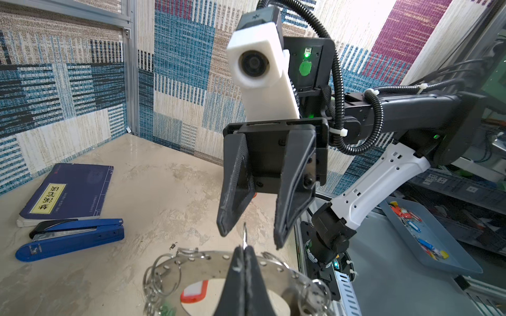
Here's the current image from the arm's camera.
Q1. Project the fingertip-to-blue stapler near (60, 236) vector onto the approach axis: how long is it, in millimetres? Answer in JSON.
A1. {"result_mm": 179}

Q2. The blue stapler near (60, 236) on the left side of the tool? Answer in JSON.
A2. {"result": true}

